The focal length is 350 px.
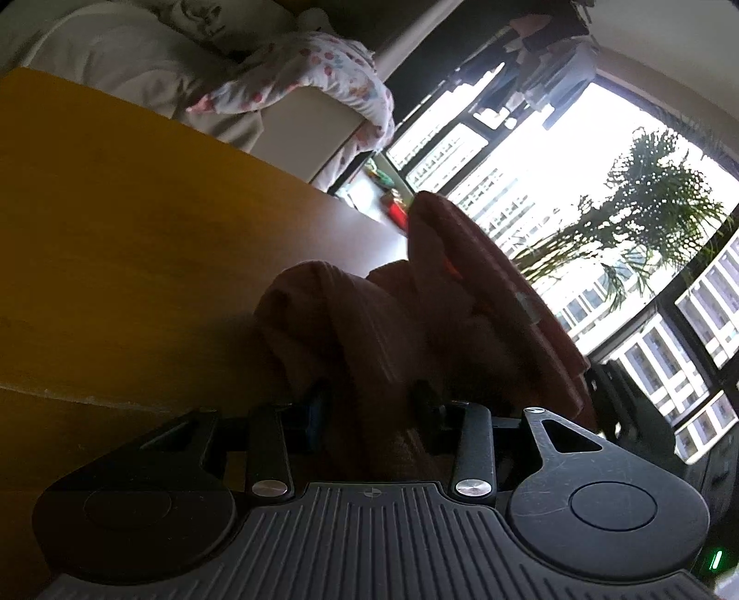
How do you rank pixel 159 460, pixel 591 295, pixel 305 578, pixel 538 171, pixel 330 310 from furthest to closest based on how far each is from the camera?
pixel 538 171, pixel 591 295, pixel 330 310, pixel 159 460, pixel 305 578

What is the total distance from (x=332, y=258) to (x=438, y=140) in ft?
11.79

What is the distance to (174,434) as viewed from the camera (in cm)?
7.8

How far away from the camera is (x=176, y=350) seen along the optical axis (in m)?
0.13

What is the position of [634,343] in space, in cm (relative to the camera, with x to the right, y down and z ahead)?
(163.4, 23.7, 167.4)

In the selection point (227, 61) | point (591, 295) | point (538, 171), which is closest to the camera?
point (227, 61)

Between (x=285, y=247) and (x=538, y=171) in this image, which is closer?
(x=285, y=247)

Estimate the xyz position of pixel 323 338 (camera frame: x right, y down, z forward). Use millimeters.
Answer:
(-19, 13, 137)

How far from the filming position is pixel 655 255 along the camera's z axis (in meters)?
1.56

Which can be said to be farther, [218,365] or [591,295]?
[591,295]

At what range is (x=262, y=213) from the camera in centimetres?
25.6

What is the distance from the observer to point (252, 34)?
895 millimetres

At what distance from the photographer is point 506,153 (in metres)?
2.65

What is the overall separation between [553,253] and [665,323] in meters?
0.88

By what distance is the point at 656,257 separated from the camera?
5.103ft

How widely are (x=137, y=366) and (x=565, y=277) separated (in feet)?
7.68

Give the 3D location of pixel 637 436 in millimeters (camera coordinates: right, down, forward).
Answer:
(152, 75, 143)

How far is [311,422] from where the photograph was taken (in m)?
0.10

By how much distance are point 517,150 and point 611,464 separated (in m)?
3.09

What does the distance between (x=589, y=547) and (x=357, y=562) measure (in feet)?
0.14

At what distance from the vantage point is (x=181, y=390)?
11.9 cm

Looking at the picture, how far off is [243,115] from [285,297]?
2.353 ft

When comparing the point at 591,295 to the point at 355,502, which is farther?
the point at 591,295
